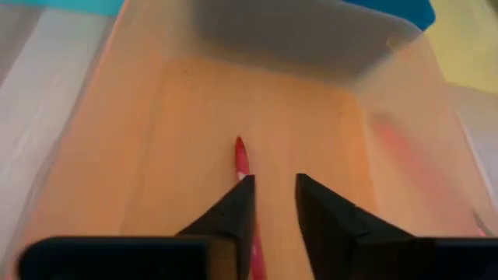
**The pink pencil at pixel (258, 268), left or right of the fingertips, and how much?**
Left: 0.006 m

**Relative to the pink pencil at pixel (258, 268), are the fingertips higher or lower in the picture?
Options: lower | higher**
higher

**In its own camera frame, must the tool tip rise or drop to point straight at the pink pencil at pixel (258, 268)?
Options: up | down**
down

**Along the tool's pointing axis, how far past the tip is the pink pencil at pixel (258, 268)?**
0.009 m

